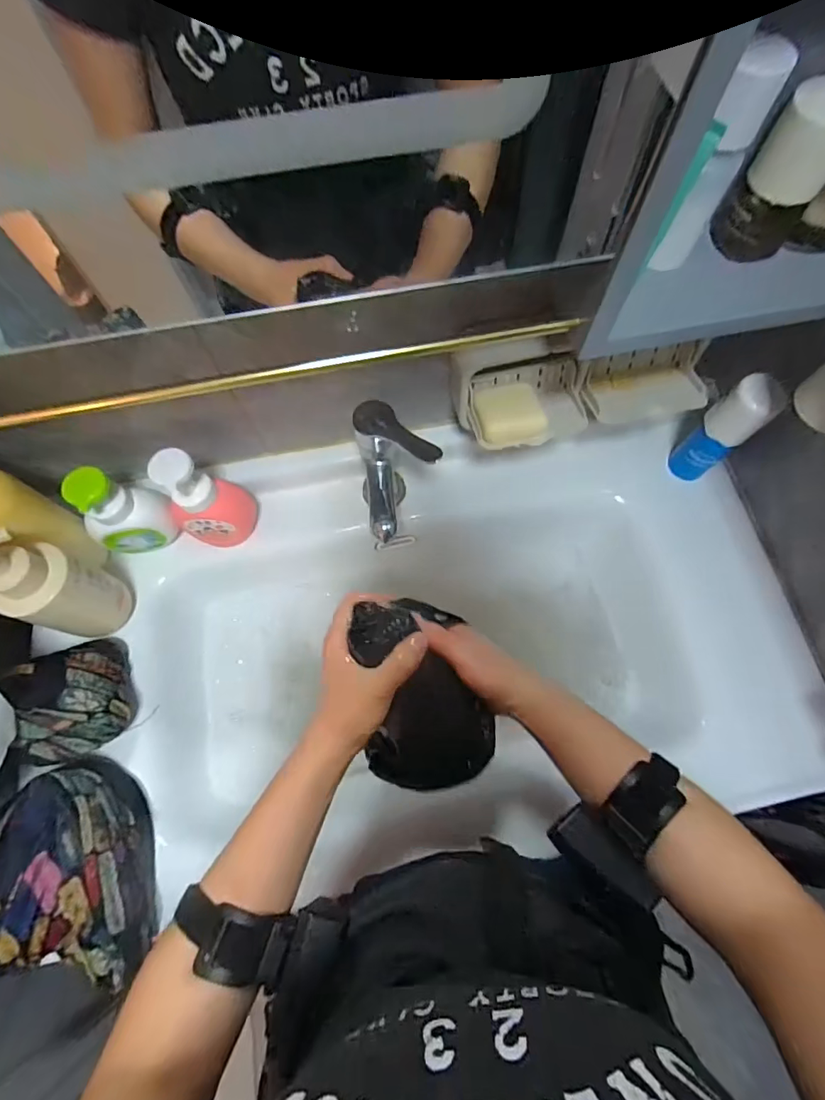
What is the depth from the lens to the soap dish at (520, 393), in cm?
48.7
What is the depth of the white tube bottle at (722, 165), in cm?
32.0
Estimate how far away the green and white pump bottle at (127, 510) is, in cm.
55.2
